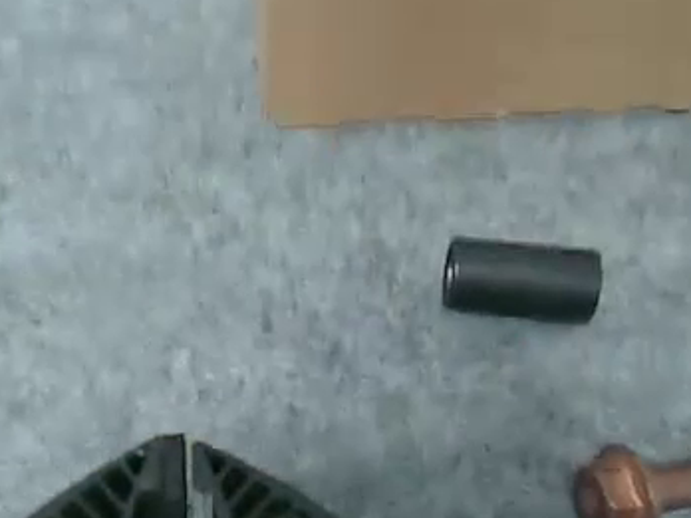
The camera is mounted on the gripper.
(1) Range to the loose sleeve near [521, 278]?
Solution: 21.8 cm
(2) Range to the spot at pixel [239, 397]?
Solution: 20.9 cm
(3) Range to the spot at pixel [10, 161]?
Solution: 25.1 cm
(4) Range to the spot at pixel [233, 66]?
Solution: 28.1 cm
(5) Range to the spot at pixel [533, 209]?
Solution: 25.1 cm
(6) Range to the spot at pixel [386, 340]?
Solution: 22.2 cm
